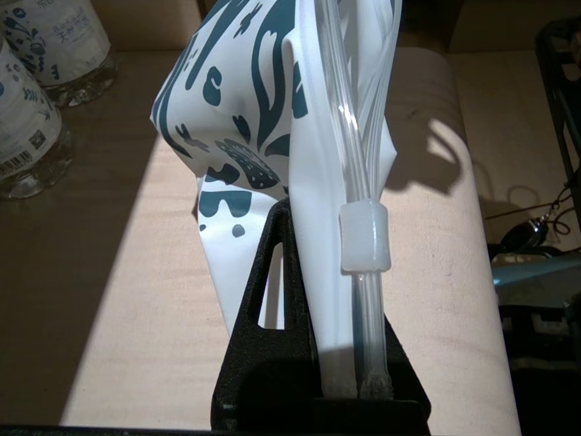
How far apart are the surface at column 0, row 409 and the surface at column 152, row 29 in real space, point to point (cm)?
26.4
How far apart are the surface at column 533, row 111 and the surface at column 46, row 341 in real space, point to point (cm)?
137.6
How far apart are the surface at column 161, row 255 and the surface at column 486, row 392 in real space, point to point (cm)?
17.1
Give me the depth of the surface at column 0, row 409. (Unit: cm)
17.5
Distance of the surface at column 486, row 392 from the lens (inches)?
7.0
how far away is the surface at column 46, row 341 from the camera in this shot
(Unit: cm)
19.1
